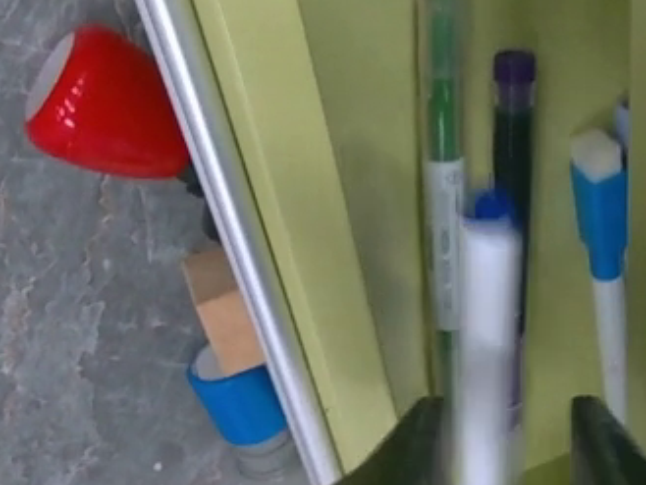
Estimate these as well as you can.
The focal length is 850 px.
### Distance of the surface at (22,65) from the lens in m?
0.250 m.

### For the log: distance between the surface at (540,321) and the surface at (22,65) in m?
0.154 m.

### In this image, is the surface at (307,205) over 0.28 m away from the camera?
No.

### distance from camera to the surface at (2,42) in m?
0.246 m.

